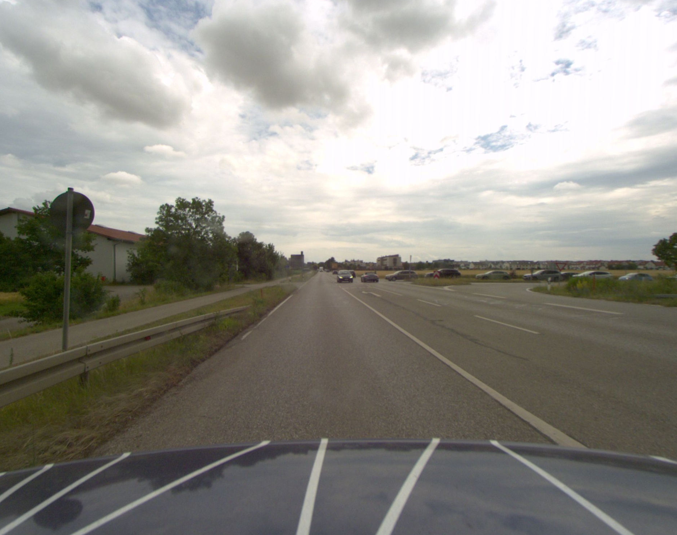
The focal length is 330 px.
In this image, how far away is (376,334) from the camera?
855 centimetres

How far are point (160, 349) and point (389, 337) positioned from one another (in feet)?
16.4

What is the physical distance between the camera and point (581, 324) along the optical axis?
30.5 ft

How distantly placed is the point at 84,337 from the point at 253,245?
44.5m

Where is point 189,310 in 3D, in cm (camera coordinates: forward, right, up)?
(1533, -710, -204)

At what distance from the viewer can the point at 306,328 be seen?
9601 mm

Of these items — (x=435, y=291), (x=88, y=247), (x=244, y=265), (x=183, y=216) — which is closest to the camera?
(x=435, y=291)

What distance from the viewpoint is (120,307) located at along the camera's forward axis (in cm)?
1534

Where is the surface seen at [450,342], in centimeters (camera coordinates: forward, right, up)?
(744, 247, -168)

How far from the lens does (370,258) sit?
67.1 meters

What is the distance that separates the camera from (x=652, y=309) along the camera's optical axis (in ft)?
39.4

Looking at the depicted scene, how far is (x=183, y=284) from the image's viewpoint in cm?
2519

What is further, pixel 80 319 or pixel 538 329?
pixel 80 319

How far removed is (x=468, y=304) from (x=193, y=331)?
1161 cm

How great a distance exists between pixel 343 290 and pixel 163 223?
54.6 ft

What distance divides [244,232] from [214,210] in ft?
80.1

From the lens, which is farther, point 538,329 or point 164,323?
point 164,323

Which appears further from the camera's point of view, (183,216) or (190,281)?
(183,216)

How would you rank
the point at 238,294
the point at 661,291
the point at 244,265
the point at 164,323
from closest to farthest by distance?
1. the point at 164,323
2. the point at 661,291
3. the point at 238,294
4. the point at 244,265

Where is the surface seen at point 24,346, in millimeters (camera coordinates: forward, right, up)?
(8152, -8166, -2059)

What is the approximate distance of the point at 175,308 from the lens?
630 inches

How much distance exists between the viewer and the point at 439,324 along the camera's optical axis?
383 inches

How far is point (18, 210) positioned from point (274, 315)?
49.3 meters
